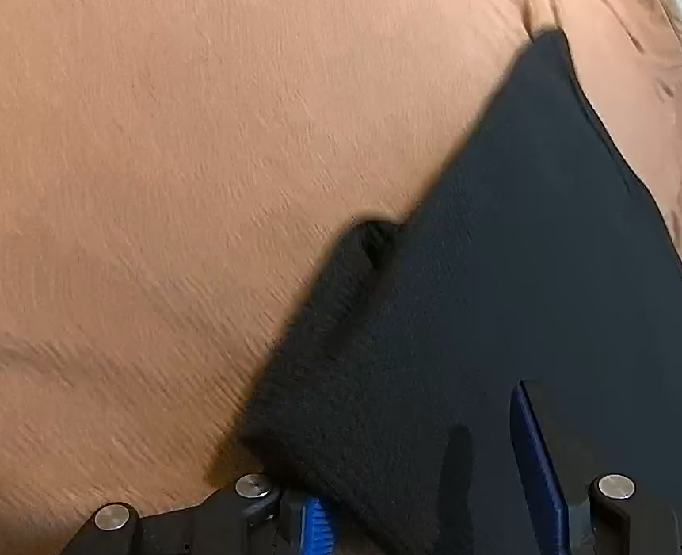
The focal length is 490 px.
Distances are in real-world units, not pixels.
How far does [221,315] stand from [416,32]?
0.501ft

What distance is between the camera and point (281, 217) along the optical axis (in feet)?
0.415

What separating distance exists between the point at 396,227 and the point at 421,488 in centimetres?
7.7

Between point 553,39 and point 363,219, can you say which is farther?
point 553,39

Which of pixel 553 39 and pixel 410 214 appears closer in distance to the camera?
pixel 410 214

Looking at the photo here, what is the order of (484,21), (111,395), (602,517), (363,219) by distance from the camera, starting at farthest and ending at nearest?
(484,21) → (363,219) → (111,395) → (602,517)

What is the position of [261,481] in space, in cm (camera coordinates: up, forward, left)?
(-3.8, 8.6, 1.6)

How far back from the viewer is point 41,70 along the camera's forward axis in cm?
9.2

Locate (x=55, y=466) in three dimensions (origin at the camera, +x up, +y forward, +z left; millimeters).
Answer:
(-35, 77, 57)

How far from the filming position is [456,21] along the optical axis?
221 mm

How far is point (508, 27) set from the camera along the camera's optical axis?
265 millimetres

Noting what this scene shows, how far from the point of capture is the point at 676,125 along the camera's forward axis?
58.7 cm

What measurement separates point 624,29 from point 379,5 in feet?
1.864

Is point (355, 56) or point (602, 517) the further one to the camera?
point (355, 56)

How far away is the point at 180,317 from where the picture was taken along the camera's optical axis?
0.103m

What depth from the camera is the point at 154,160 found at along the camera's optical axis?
10.8 centimetres

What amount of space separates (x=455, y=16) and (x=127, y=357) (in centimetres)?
22.2

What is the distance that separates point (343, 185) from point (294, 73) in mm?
39

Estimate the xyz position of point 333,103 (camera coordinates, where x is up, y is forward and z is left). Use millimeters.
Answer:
(55, 149, 4)

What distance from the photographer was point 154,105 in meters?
0.110

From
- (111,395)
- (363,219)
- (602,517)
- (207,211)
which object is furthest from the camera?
(363,219)

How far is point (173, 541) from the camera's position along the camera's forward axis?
7.1 centimetres

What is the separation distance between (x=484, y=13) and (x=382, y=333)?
0.713ft
